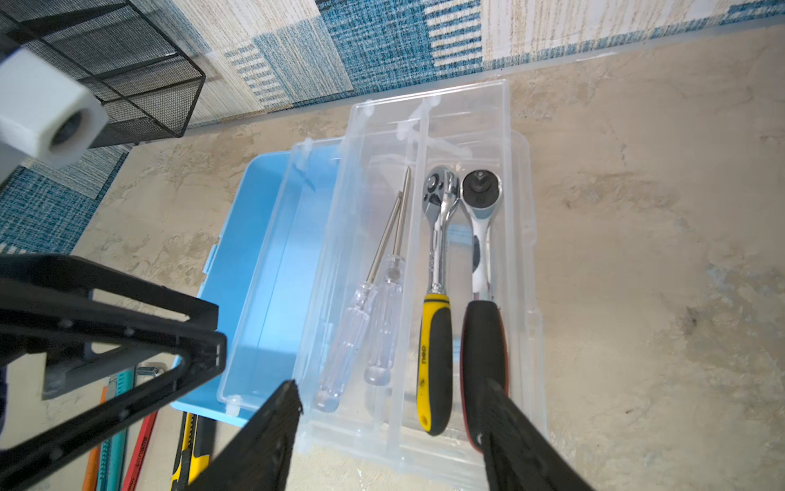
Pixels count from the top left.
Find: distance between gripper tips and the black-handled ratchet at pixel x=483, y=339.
~2.8in
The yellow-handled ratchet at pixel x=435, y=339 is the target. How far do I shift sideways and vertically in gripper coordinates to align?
right by 1.1in, down by 0.9in
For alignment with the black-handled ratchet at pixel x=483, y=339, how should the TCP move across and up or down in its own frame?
right by 2.0in, down by 0.8in
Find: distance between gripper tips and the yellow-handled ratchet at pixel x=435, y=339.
~2.4in
